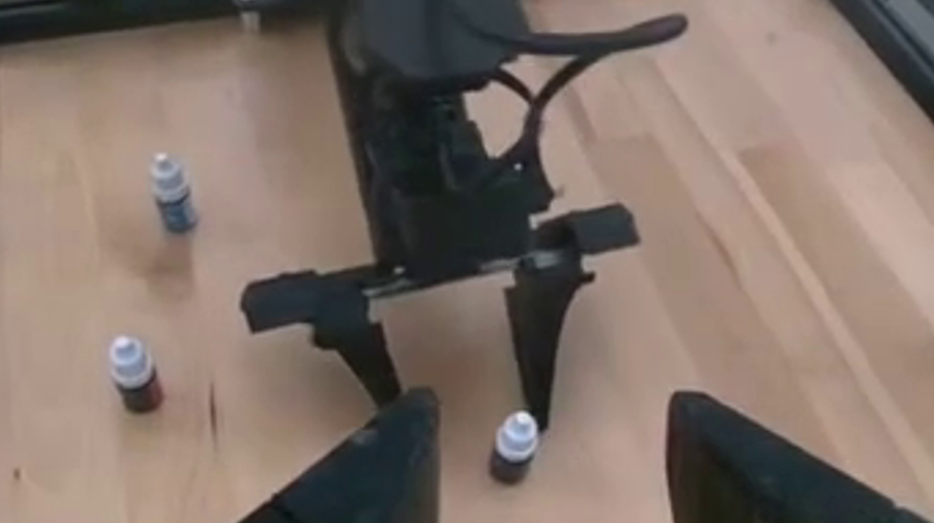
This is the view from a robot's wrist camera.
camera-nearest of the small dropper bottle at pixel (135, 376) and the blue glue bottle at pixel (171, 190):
the small dropper bottle
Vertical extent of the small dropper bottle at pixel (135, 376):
4.0 cm
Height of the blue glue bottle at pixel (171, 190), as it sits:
4.0 cm
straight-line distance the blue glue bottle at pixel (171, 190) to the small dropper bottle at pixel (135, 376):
11.0 cm
